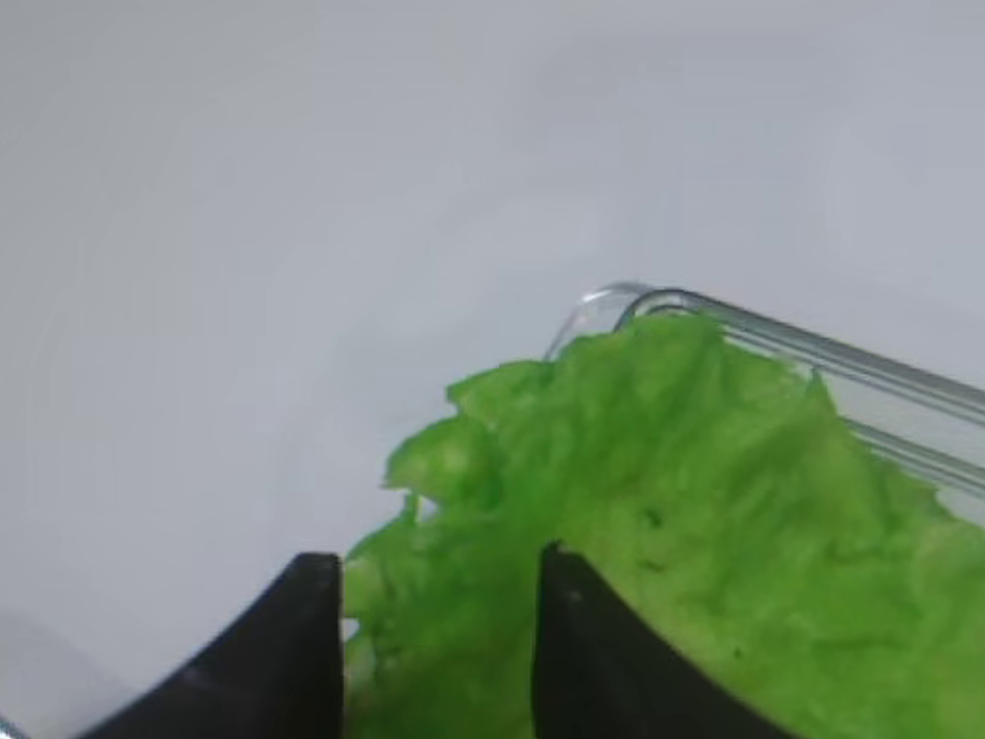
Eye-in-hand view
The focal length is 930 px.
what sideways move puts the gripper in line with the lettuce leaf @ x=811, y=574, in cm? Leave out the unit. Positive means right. 6.4
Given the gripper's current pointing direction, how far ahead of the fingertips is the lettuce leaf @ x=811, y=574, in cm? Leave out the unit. 3.6
